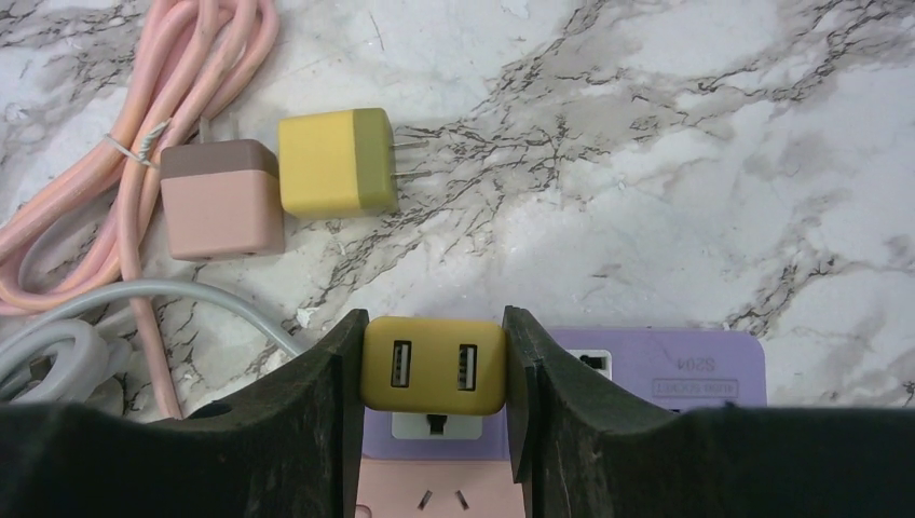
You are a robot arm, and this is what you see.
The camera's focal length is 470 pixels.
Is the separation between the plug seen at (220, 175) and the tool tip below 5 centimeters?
no
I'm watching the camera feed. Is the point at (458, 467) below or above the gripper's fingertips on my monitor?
In the picture, the point at (458, 467) is below the gripper's fingertips.
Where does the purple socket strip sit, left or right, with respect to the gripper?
Going by the photo, right.
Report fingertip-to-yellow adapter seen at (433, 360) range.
2.8 centimeters, roughly.
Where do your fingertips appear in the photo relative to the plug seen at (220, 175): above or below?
In the photo, the fingertips are below the plug seen at (220, 175).
